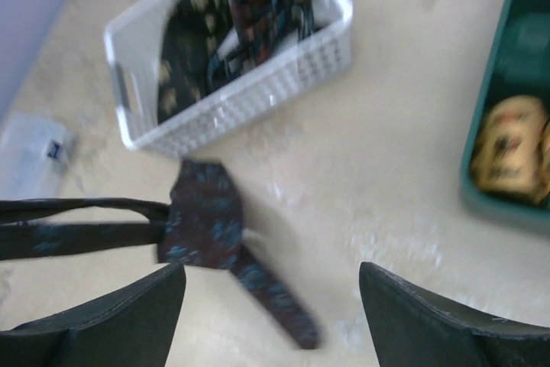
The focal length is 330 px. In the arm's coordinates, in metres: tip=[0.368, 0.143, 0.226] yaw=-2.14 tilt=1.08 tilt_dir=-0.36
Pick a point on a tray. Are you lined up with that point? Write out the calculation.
Tray: pixel (539, 66)
Going straight down, the gripper lands at: (349, 281)
Gap right in the picture ~ 0.202 m
Gap up in the picture ~ 0.196 m
Picture right, in the arm's axes = (cos(yaw), sin(yaw)) = (cos(-2.14), sin(-2.14)) = (-0.539, -0.842)
Picture up, in the arm's axes = (-sin(yaw), cos(yaw)) = (0.842, -0.539)
Move = gap right * picture right + gap up * picture up = 0.202 * (-0.539, -0.842) + 0.196 * (0.842, -0.539) = (0.056, -0.276) m
Goal = tip + move = (0.368, 0.143) + (0.056, -0.276) = (0.424, -0.133) m
Length of the move = sqrt(0.056**2 + (-0.276)**2) = 0.282 m
Lined up (within 0.02 m)? 0.282 >= 0.02, so no
